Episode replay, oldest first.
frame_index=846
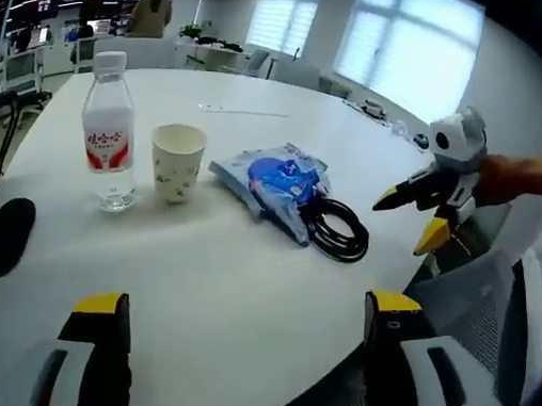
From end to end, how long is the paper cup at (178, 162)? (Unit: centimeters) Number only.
9.7
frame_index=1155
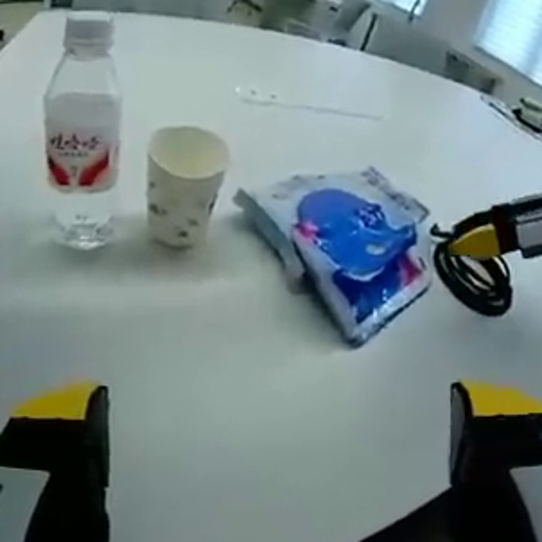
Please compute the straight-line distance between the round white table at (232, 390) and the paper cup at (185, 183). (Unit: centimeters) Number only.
13.9
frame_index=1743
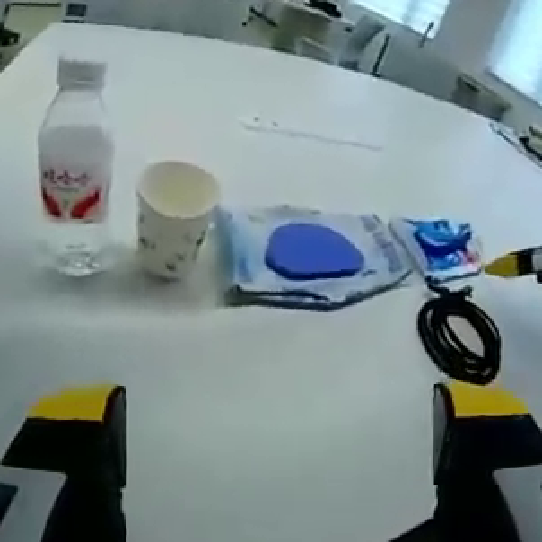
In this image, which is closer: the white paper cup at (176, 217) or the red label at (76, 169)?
red label
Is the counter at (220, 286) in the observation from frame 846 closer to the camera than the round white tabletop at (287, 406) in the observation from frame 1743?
yes
